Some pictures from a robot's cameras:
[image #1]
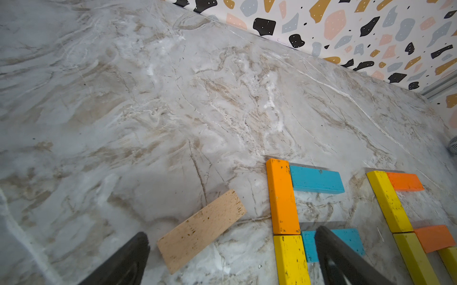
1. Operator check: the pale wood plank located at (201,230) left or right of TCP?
With the gripper as reference, the pale wood plank located at (201,230) sits to the left.
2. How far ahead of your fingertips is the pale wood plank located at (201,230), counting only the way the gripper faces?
The fingertips would come level with the pale wood plank located at (201,230) after a forward move of 43 mm.
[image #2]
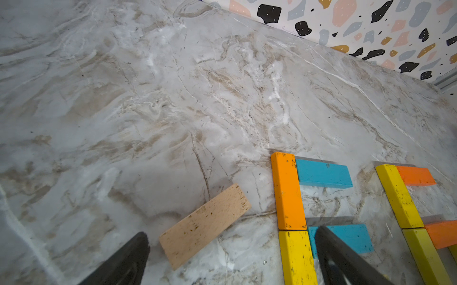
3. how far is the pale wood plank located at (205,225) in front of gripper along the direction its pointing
Depth-wise, along the approach, the pale wood plank located at (205,225) lies in front of the fingers by 42 mm.
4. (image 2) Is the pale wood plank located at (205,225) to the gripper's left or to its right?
Aligning the TCP with the pale wood plank located at (205,225) requires a shift to the left.
